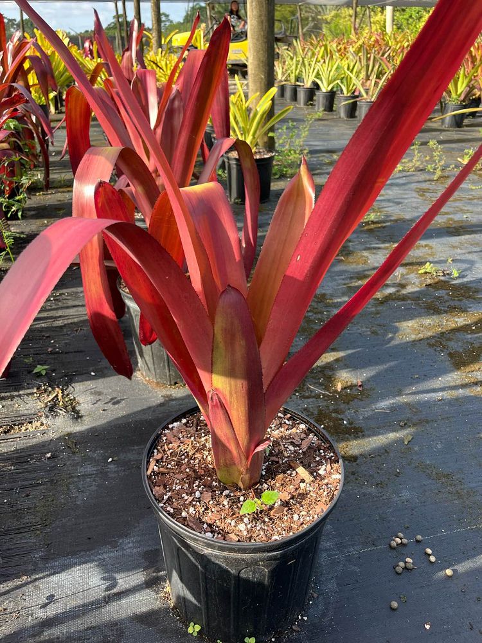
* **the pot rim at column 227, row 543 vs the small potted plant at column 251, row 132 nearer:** The pot rim
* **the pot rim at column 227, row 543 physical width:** 0.27 metres
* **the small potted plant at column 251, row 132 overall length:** 0.43 metres
